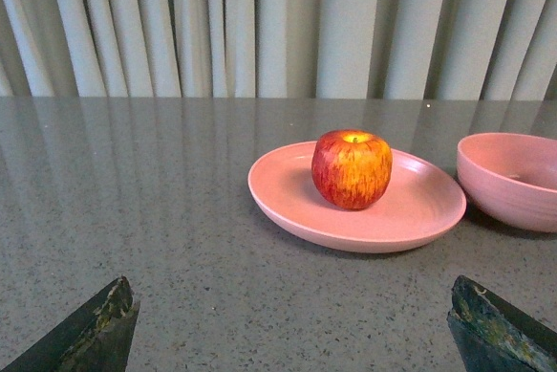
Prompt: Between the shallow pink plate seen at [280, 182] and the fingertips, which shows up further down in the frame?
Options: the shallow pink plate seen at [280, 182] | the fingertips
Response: the fingertips

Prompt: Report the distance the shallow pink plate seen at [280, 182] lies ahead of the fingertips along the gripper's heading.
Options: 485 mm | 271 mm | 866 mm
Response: 271 mm

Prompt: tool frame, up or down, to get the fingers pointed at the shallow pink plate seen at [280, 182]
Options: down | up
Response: down

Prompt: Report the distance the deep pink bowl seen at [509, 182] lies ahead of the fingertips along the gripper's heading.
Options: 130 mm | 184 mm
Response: 184 mm

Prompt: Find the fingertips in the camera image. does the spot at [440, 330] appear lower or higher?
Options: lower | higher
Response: lower

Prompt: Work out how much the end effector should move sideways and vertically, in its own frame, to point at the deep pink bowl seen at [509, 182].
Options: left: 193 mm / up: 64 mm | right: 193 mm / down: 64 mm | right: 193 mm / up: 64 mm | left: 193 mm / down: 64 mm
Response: right: 193 mm / down: 64 mm

